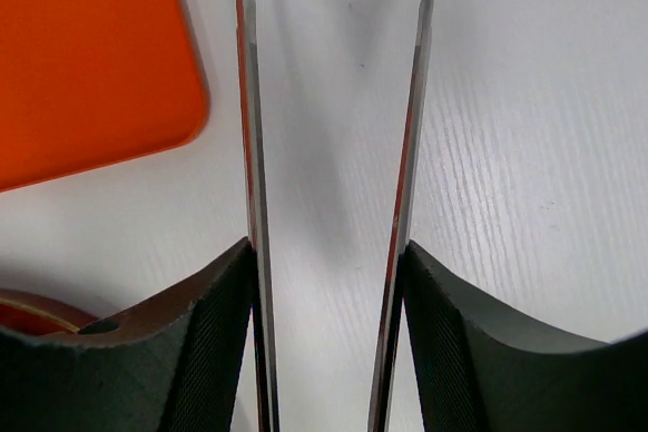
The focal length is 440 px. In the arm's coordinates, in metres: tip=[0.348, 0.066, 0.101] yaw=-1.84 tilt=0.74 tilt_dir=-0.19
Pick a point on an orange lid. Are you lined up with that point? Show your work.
Orange lid: pixel (90, 80)
Spot straight below the gripper: (341, 207)
Error right in the image ≈ -0.134 m
Error up in the image ≈ 0.067 m
Image right, in the arm's axes = (cos(yaw), sin(yaw)) = (cos(-1.84), sin(-1.84)) = (-0.266, -0.964)
Image up, in the arm's axes = (-sin(yaw), cos(yaw)) = (0.964, -0.266)
Move = error right · image right + error up · image up = -0.134 · (-0.266, -0.964) + 0.067 · (0.964, -0.266) = (0.100, 0.111) m
Target = tip + move = (0.348, 0.066) + (0.100, 0.111) = (0.448, 0.177) m
Length of the move = √(0.100² + 0.111²) = 0.149 m
Lined up (within 0.02 m)? 0.149 ≥ 0.02, so no
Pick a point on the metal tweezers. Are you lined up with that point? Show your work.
Metal tweezers: pixel (253, 149)
Spot straight below the gripper: (341, 207)
Error right in the image ≈ -0.048 m
Error up in the image ≈ 0.030 m
Image right, in the arm's axes = (cos(yaw), sin(yaw)) = (cos(-1.84), sin(-1.84)) = (-0.266, -0.964)
Image up, in the arm's axes = (-sin(yaw), cos(yaw)) = (0.964, -0.266)
Move = error right · image right + error up · image up = -0.048 · (-0.266, -0.964) + 0.030 · (0.964, -0.266) = (0.042, 0.038) m
Target = tip + move = (0.348, 0.066) + (0.042, 0.038) = (0.390, 0.104) m
Length of the move = √(0.042² + 0.038²) = 0.057 m
Lined up (within 0.02 m)? 0.057 ≥ 0.02, so no
